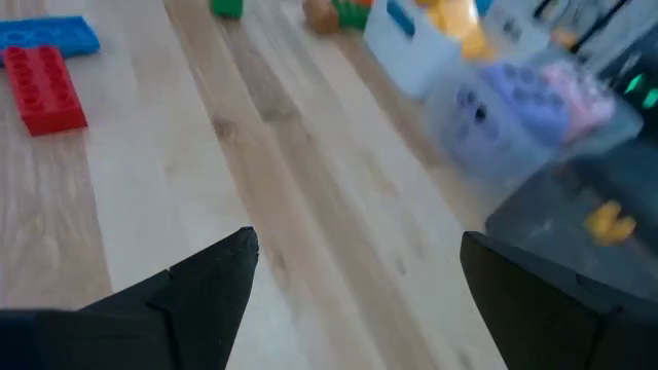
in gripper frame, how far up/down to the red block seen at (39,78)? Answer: 4.5 centimetres up
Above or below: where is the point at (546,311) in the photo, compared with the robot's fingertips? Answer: below
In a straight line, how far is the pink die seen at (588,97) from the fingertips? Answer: 35.5 centimetres
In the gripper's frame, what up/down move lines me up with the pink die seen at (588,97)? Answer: 2.3 centimetres up
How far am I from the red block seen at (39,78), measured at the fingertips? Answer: 25.1 centimetres
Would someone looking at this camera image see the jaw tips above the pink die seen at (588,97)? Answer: no
